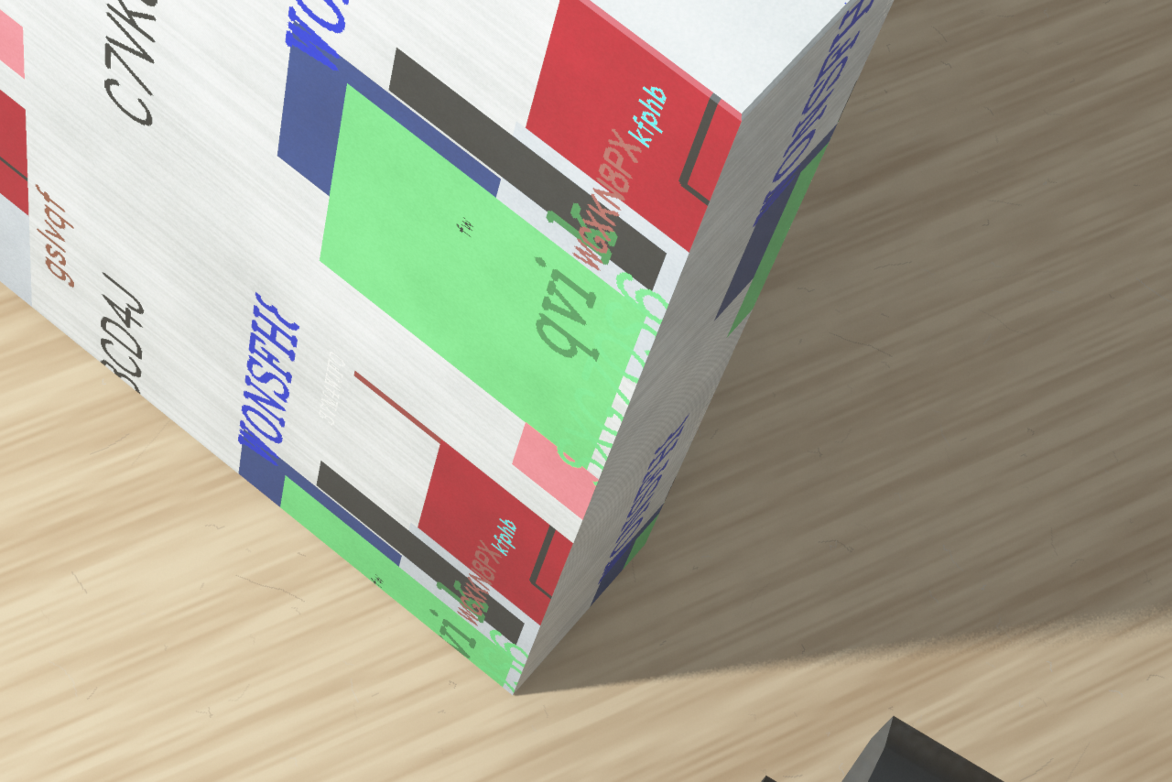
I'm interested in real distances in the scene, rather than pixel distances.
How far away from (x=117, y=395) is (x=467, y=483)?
5.32 inches

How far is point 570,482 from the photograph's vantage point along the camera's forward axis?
58.8 centimetres

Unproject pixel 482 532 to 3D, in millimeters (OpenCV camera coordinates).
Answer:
(-24, 33, 636)

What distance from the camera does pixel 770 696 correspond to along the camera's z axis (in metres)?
0.71

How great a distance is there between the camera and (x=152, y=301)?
2.187 ft

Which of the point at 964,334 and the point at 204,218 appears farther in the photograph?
the point at 964,334

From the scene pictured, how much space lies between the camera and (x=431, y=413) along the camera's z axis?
609 mm

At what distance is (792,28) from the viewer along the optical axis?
0.46 metres

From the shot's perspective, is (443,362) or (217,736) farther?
(217,736)

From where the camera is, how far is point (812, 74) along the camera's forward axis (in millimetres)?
480

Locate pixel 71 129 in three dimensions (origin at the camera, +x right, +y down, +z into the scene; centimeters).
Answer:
(-12.0, -6.1, 62.7)

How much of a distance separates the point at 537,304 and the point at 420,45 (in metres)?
0.07

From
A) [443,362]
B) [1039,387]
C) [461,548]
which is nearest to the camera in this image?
[443,362]

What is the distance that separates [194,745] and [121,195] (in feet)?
0.46

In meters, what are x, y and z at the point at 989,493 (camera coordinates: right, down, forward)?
(0.111, 0.028, 0.745)

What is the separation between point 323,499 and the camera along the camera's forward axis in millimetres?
684

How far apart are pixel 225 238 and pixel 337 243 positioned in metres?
0.04

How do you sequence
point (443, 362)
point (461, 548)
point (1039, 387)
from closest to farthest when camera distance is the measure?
point (443, 362), point (461, 548), point (1039, 387)

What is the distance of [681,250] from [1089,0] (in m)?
0.38

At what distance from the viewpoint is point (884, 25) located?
81.2 cm

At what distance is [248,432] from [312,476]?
0.070 ft

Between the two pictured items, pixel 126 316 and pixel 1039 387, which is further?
pixel 1039 387

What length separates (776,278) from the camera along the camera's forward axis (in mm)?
765
